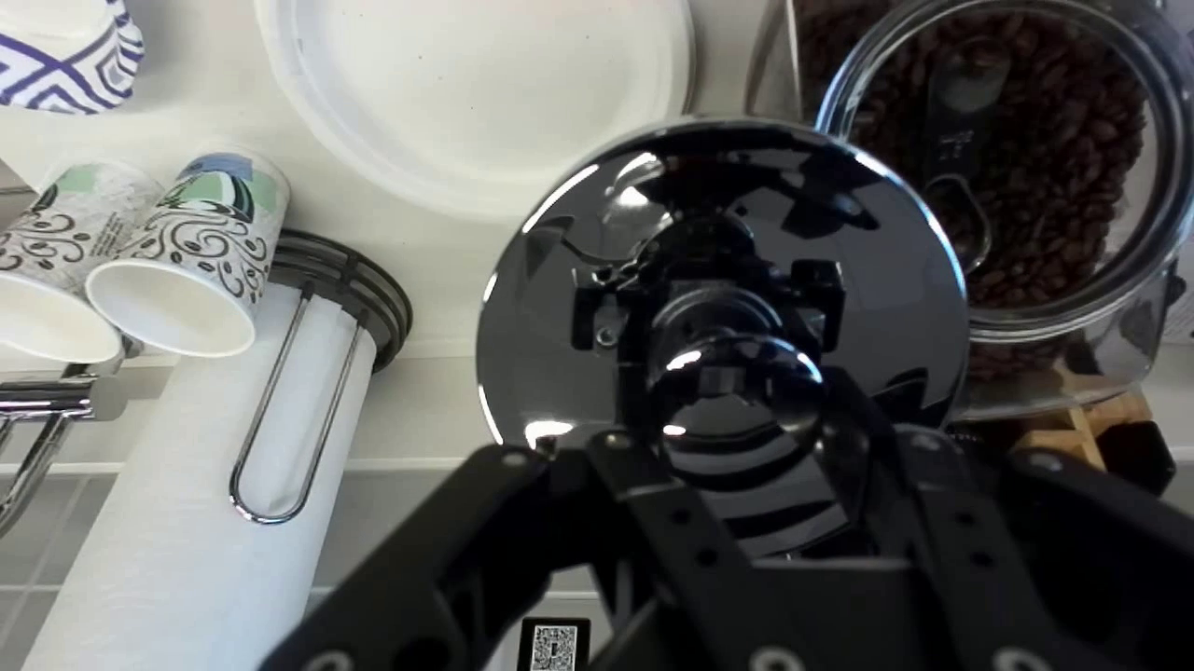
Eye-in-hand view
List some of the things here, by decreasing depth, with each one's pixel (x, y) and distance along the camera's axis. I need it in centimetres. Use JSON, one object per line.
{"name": "patterned paper cup", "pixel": [79, 223], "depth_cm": 41.2}
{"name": "white paper plate", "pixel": [472, 109], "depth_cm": 40.1}
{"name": "patterned paper cup", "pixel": [189, 280], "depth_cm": 39.3}
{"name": "white paper towel roll", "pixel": [168, 575], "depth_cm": 36.5}
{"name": "glass coffee bean jar", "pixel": [1050, 142], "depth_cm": 25.0}
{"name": "coffee bean", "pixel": [1103, 130], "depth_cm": 24.5}
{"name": "black coffee scoop", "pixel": [965, 86], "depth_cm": 24.2}
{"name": "coffee bean", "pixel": [981, 56], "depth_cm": 23.9}
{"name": "coffee bean", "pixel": [1025, 43], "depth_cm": 23.9}

